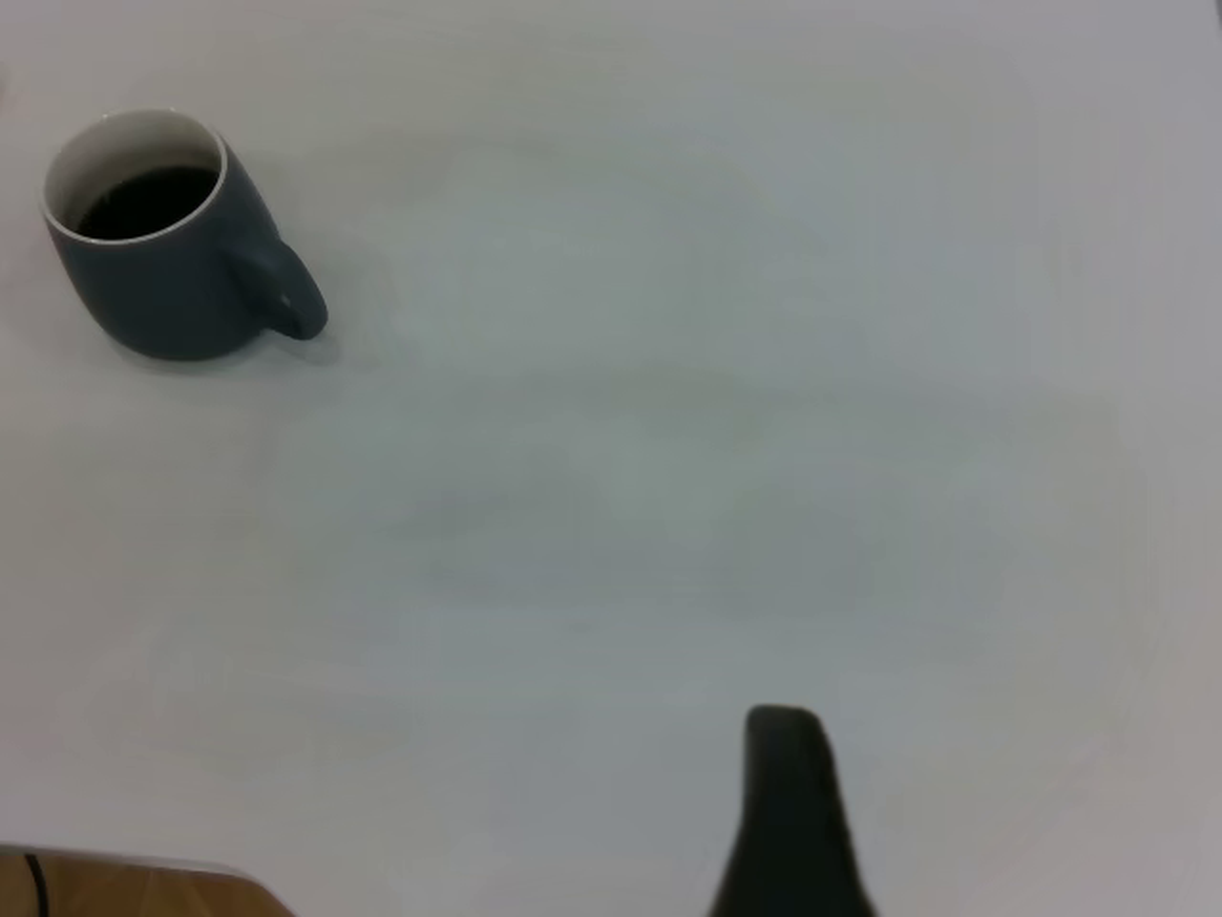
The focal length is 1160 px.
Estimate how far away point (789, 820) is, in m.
0.10
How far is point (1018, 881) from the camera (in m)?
0.46
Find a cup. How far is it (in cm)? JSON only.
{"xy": [163, 258], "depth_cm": 50.3}
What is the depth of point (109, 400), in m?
0.56
